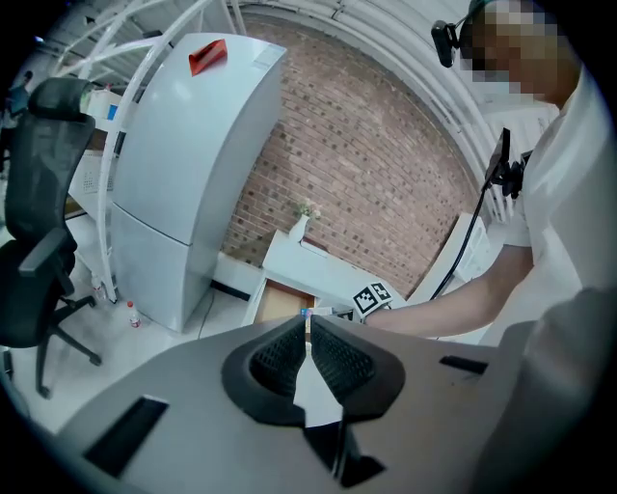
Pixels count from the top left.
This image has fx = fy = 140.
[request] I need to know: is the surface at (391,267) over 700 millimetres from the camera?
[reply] Yes
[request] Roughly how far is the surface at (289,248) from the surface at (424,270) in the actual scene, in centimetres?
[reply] 183.8 centimetres
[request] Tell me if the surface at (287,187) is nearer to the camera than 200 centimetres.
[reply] Yes
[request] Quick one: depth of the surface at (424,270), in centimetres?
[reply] 164.4 centimetres
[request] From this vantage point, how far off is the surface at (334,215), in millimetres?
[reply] 1221 millimetres
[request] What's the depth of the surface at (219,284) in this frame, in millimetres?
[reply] 1259 millimetres
